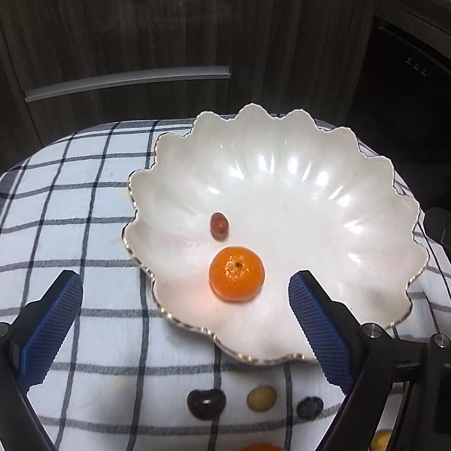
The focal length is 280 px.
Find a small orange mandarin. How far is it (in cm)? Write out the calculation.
Position in the image: (237, 269)
Opposite edges: (208, 274), (264, 274)
Apparent span = 264 − 208 = 56 px
True span ≈ 4.6 cm
Distance from the camera = focal length × true span / apparent span = 280 × 4.6 / 56 = 23.0 cm
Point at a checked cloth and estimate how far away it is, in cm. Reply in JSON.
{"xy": [109, 402], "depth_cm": 17.3}
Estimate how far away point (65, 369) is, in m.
0.190
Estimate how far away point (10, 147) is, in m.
0.791
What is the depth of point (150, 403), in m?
0.175
